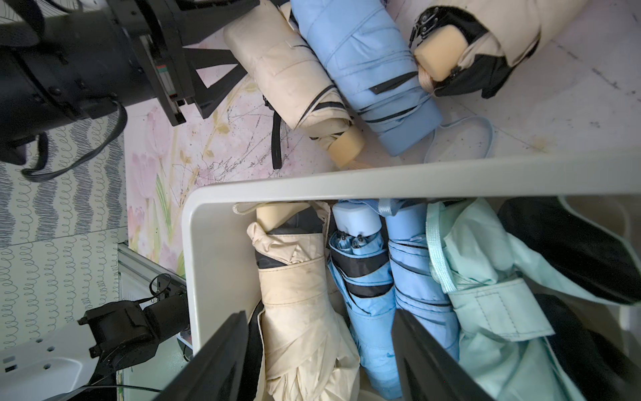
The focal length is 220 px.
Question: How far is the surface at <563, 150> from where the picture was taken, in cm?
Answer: 17.3 cm

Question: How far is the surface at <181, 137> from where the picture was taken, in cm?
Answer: 41.5 cm

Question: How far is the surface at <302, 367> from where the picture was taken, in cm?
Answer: 17.2 cm

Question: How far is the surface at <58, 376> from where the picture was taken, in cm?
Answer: 26.3 cm

